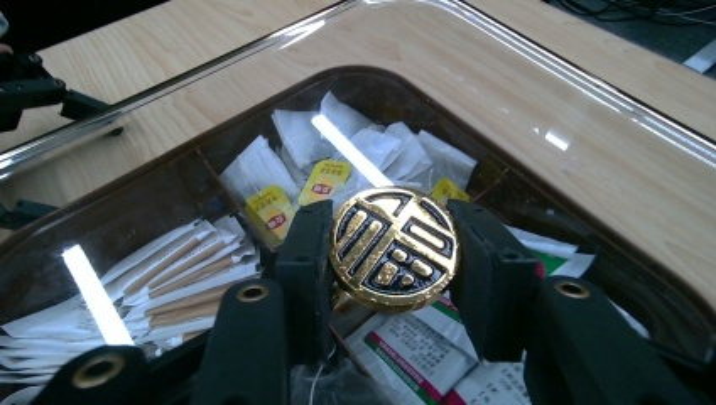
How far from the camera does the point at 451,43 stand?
13.88 inches

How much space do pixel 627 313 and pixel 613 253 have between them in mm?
33

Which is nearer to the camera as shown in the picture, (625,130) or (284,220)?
(284,220)

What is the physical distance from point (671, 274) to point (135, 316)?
0.241 m

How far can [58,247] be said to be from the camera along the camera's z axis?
188 mm

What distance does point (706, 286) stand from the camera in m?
0.218

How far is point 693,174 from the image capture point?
0.860 feet

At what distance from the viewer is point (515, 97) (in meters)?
0.310

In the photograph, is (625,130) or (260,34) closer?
(625,130)

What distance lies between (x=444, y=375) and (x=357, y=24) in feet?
1.109

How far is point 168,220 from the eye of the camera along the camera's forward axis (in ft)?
0.743

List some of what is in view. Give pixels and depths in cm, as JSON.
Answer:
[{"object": "lid", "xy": [524, 110], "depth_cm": 30.1}, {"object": "round gold-and-black knob", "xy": [392, 238], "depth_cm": 8.7}]

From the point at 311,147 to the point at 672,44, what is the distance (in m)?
1.732

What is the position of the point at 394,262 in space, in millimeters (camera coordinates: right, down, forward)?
(8, 14, 84)

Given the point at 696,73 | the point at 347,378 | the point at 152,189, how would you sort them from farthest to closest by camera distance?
the point at 696,73 → the point at 152,189 → the point at 347,378

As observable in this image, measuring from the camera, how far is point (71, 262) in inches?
7.64

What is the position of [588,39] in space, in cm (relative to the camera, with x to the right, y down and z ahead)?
(22.3, -15.7, 35.1)

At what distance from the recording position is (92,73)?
1.118ft
